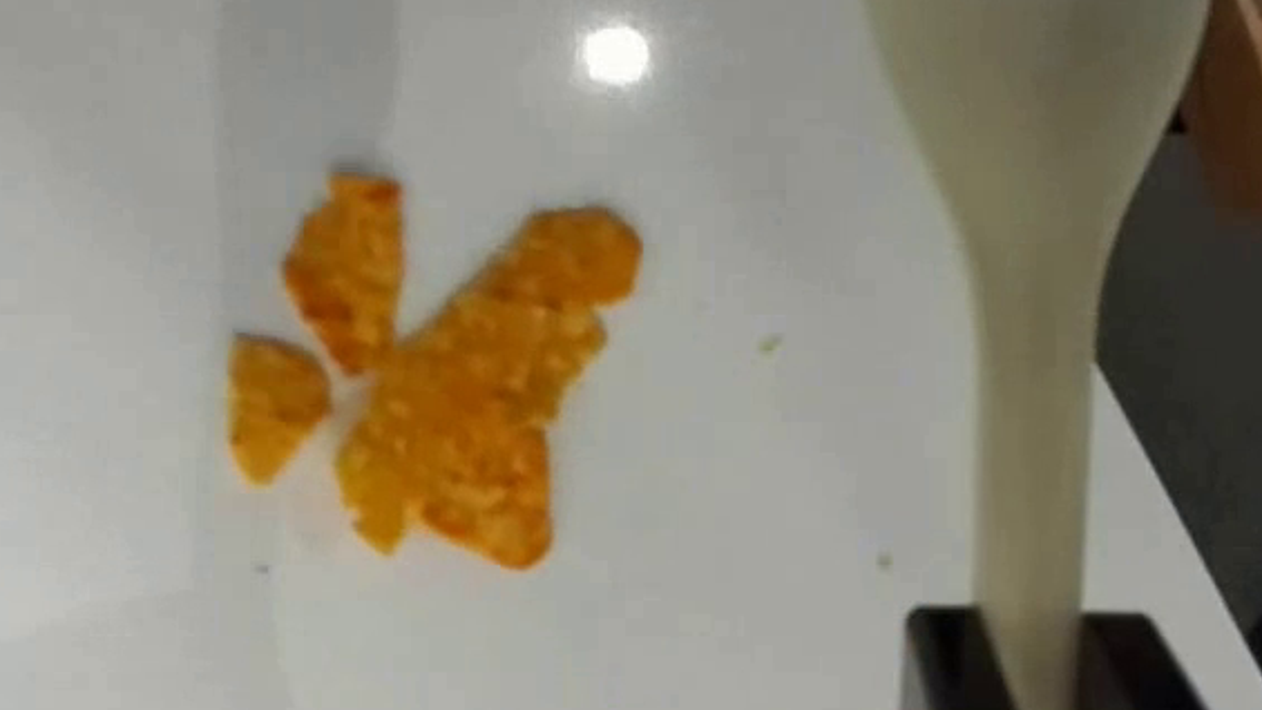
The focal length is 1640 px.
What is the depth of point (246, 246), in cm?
20.4
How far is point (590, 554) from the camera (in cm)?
24.1
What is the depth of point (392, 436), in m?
0.215
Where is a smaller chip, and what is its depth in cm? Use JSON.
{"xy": [273, 371], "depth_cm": 20.9}
